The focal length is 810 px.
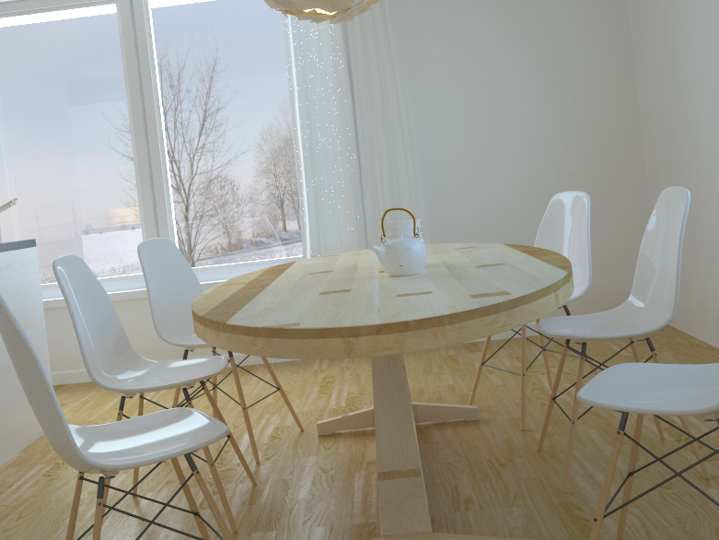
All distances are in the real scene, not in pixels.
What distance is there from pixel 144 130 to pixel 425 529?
12.0 ft

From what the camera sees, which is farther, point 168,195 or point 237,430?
point 168,195

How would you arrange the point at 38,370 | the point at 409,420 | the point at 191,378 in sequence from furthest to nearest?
1. the point at 191,378
2. the point at 409,420
3. the point at 38,370

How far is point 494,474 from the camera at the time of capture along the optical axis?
112 inches

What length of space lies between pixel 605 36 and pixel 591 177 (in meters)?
0.87

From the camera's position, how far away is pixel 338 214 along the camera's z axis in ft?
16.2

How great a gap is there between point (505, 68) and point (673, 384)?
3.30 metres

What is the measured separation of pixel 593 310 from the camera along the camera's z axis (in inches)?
200

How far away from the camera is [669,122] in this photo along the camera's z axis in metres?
4.48

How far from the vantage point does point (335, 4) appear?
2.61 metres

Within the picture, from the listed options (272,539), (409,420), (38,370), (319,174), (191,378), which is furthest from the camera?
(319,174)

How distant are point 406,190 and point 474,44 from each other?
3.26 feet

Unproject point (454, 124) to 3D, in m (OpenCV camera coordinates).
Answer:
(0.59, -0.90, 5.00)

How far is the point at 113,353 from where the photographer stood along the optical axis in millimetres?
2832

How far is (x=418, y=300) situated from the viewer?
1.96 m

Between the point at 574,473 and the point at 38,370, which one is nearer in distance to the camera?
the point at 38,370

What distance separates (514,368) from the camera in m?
4.32

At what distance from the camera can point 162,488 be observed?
3051 mm

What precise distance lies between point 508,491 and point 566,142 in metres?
2.87

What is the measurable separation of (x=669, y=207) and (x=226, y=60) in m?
3.20

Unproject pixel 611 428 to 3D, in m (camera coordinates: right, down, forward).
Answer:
(0.96, 0.60, 3.19)

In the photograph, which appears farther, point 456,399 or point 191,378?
point 456,399

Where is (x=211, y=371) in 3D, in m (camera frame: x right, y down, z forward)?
(-0.49, 0.33, 2.71)
